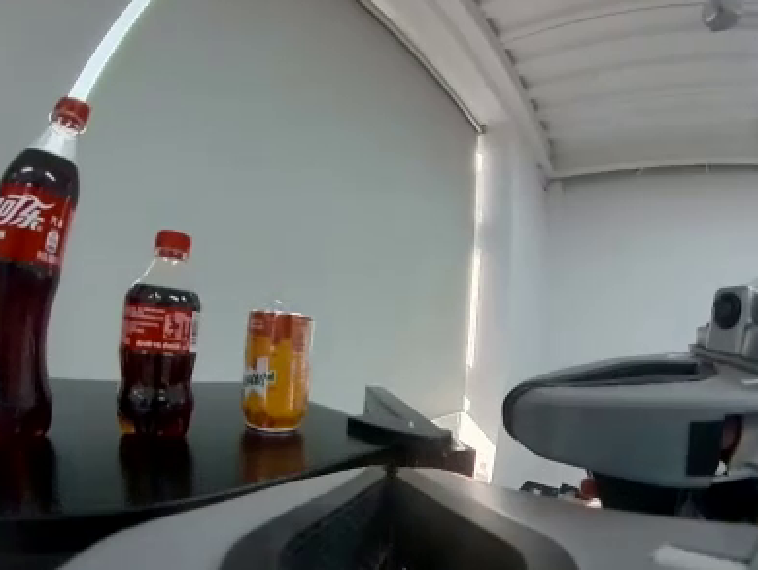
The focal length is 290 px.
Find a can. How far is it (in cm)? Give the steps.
Pixel: (280, 339)
Endpoints: (246, 369), (308, 373)
Size in pixels = √((308 - 246)² + (373 - 369)²) = 62 px
Physical size ≈ 5.7 cm
Depth = focal length · physical size / size in pixels = 290 · 5.7 / 62 = 26.7 cm
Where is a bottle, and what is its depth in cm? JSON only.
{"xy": [158, 308], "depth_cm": 17.8}
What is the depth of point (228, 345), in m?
0.656
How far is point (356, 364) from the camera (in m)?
0.977
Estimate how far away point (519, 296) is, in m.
1.645
